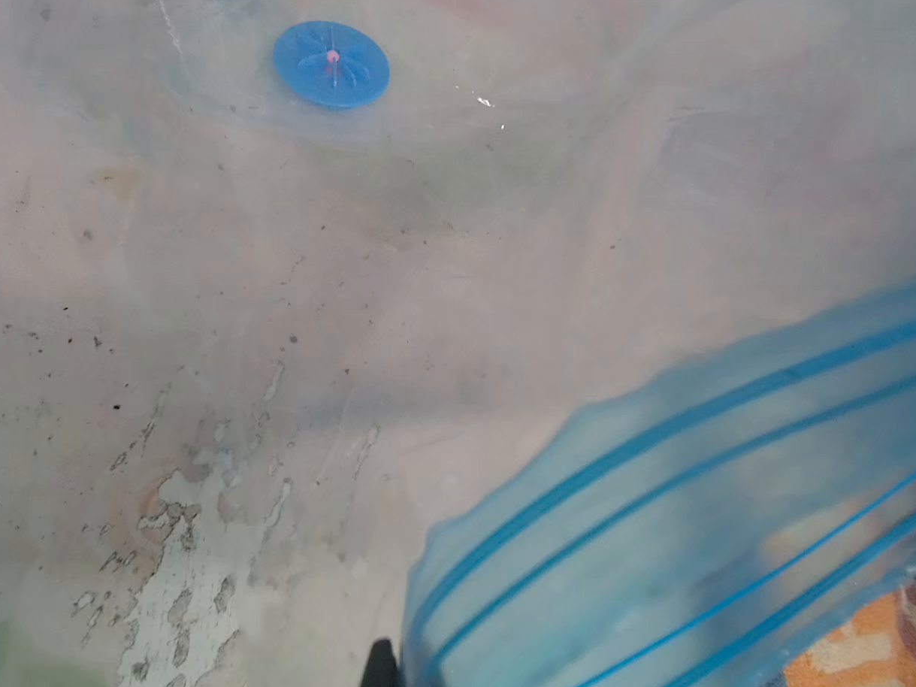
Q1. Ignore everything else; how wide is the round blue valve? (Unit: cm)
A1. About 5.5 centimeters

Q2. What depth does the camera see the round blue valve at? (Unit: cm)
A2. About 24.1 centimeters

